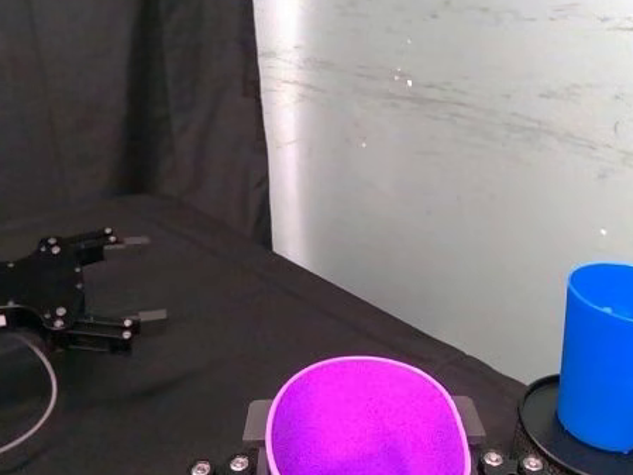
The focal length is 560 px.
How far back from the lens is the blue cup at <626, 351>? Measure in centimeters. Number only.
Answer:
25
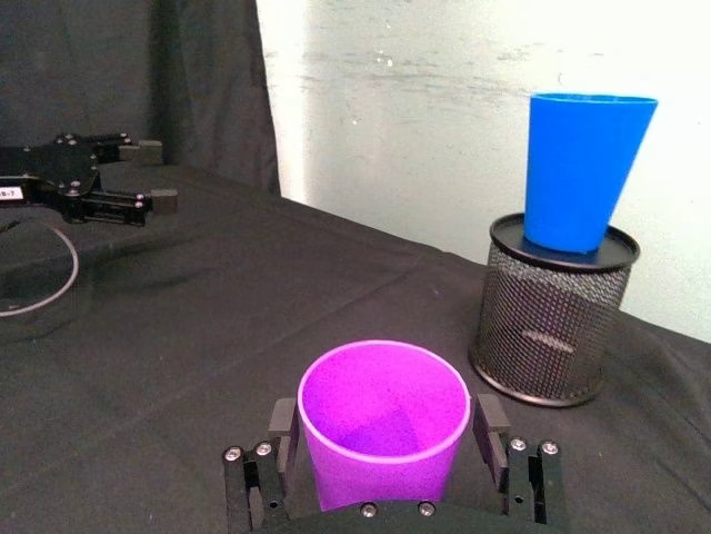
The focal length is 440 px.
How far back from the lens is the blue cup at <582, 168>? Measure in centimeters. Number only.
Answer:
22
